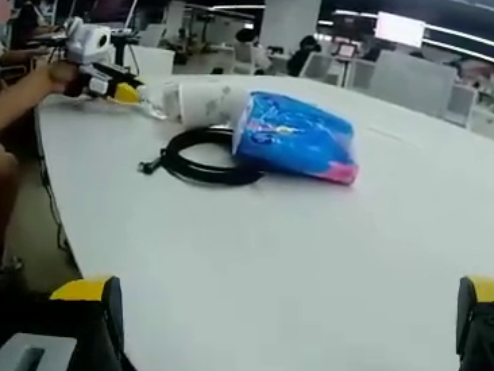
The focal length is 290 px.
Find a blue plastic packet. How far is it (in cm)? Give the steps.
Position in the image: (282, 132)
Edge pixels: (241, 119), (351, 156)
Span in the image = sqrt((351 - 241)**2 + (156 - 119)**2) = 116 px
Real span ~ 12.7 cm
Distance = focal length * real span / span in the image = 290 * 12.7 / 116 = 31.8 cm
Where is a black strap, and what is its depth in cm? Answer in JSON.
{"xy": [240, 176], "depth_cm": 27.8}
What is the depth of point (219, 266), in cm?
17.4
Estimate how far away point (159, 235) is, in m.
0.189
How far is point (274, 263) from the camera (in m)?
0.186
